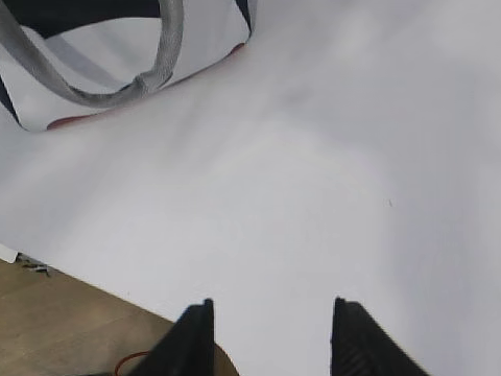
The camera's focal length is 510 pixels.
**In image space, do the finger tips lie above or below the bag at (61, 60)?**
below

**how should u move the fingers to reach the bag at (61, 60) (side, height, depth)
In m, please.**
0.141 meters to the left, 0.032 meters up and 0.281 meters forward

